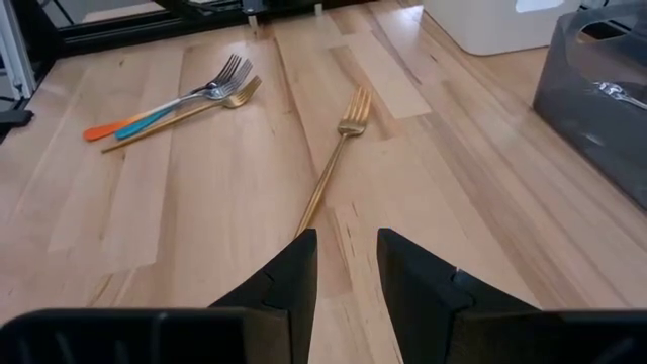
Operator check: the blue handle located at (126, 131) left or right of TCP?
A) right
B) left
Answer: B
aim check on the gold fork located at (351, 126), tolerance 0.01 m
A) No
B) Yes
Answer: A
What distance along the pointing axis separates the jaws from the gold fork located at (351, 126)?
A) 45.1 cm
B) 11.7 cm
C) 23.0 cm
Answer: C
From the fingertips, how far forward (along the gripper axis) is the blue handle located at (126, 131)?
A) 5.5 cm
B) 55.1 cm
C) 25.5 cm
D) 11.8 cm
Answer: C
